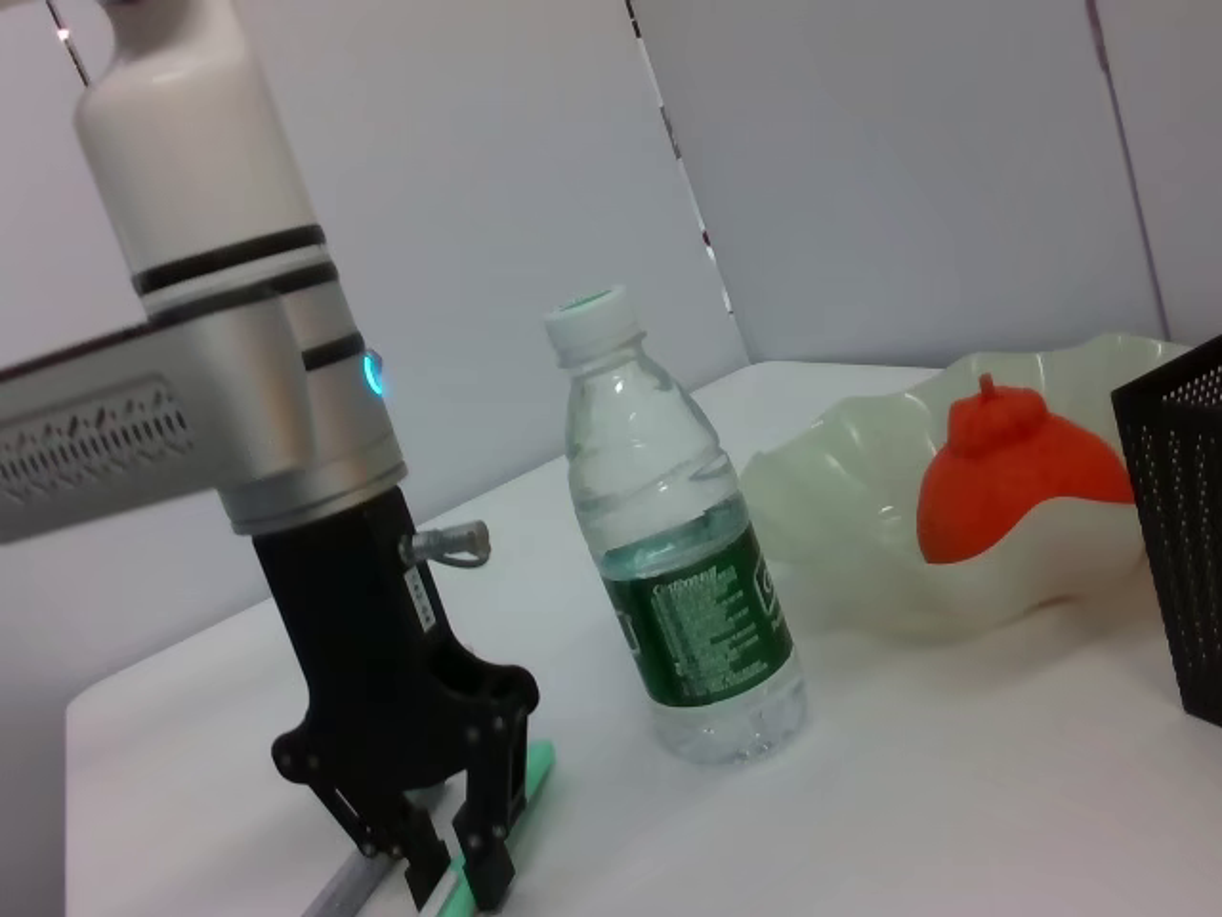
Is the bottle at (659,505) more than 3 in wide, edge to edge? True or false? False.
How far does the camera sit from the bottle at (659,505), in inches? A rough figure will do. 16 in.
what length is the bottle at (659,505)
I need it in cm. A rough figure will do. 18 cm.
